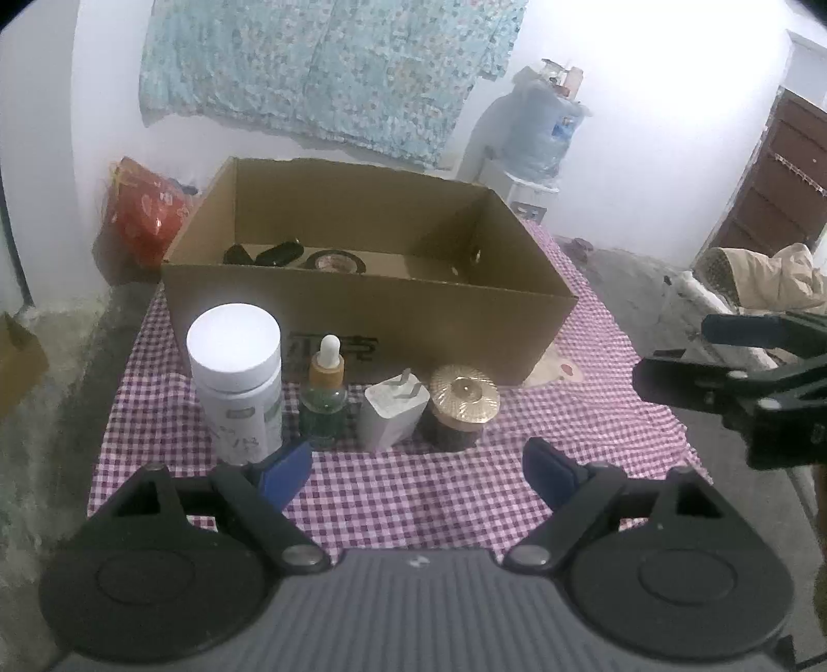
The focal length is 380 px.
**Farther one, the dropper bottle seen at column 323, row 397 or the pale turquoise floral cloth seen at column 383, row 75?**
That's the pale turquoise floral cloth.

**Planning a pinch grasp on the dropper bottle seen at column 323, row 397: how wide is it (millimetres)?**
Around 31 mm, I'd say.

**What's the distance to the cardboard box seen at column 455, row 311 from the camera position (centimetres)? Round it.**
The cardboard box seen at column 455, row 311 sits about 29 cm away.

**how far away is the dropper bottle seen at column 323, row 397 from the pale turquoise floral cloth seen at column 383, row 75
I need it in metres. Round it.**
Straight line: 1.42 m.

